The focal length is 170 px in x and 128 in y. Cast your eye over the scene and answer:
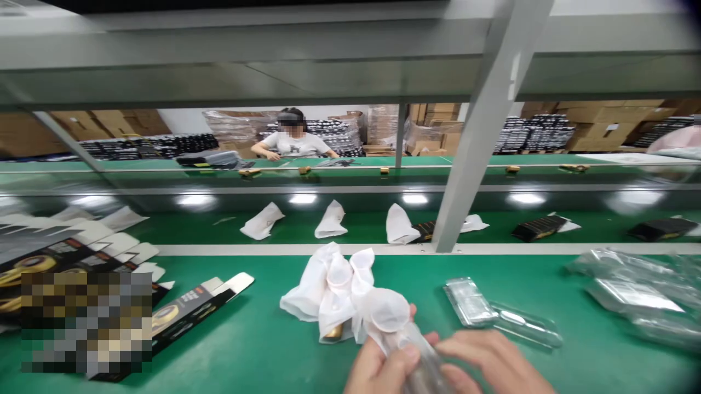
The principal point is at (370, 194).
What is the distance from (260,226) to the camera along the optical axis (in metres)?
0.472

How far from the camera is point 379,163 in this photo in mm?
1247

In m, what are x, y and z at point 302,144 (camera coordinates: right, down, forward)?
(-0.554, -0.535, 1.408)

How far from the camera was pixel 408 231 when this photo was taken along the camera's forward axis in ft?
1.375

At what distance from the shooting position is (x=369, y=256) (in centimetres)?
34.2

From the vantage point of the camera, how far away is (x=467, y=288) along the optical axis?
282 mm

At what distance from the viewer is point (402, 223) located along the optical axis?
0.458 m

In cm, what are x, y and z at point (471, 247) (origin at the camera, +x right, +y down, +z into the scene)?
(24.7, 17.2, 41.9)

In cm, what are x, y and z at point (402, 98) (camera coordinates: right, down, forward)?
(15.5, -62.3, 84.1)

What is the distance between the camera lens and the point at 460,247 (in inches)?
16.46

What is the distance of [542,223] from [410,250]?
0.356 meters

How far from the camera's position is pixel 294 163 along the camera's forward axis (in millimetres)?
1310

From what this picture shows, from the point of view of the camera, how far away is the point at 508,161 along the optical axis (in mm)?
1527

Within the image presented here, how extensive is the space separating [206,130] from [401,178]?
589.4cm
